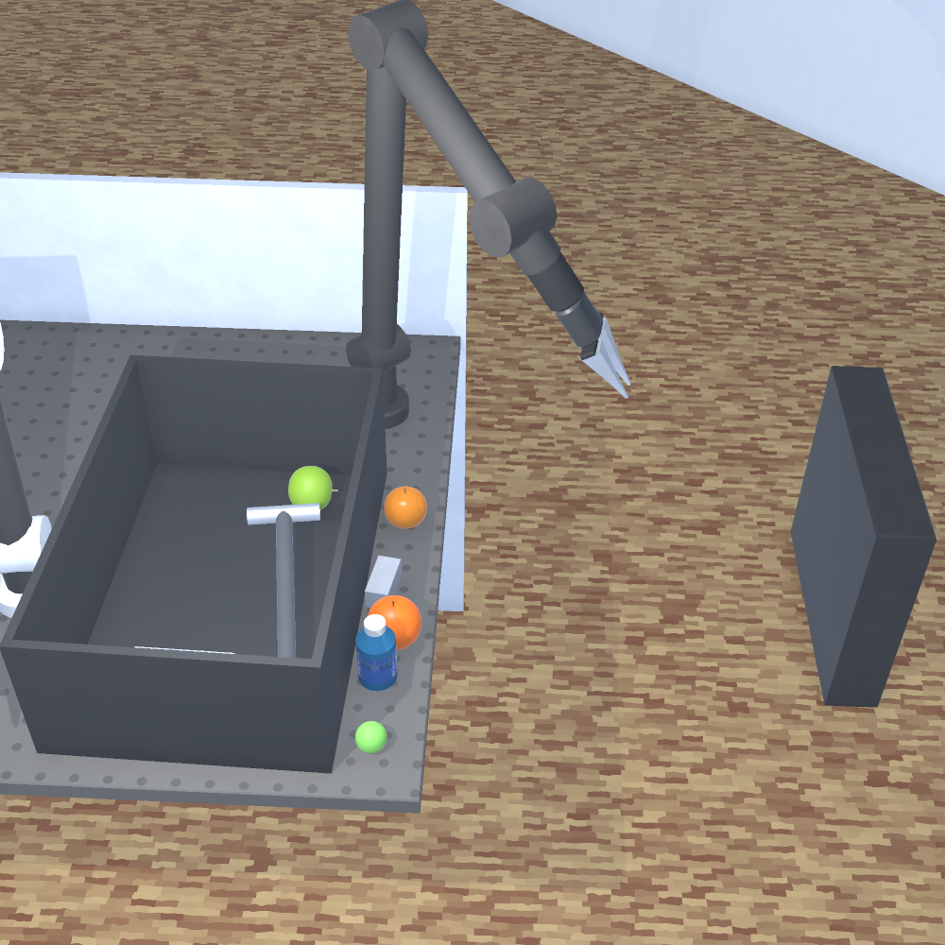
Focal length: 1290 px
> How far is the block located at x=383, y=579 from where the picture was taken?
194cm
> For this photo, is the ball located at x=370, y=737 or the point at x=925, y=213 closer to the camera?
The ball located at x=370, y=737
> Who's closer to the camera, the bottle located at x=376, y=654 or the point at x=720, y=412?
The bottle located at x=376, y=654
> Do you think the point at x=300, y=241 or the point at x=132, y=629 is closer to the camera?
The point at x=132, y=629
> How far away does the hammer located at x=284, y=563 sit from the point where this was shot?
190cm
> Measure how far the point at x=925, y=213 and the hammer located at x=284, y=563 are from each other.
317cm
